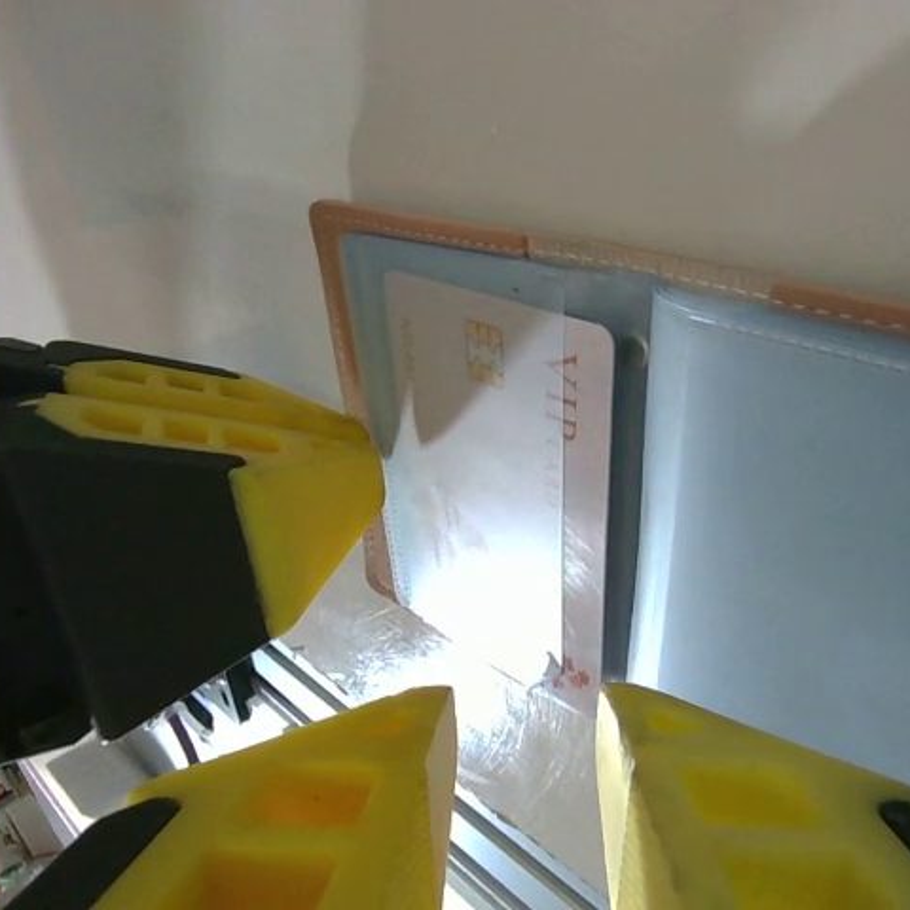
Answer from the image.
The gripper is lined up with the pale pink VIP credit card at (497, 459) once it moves 0.6 cm to the left and 0.7 cm up.
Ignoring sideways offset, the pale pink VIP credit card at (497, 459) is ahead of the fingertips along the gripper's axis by 5.8 cm.
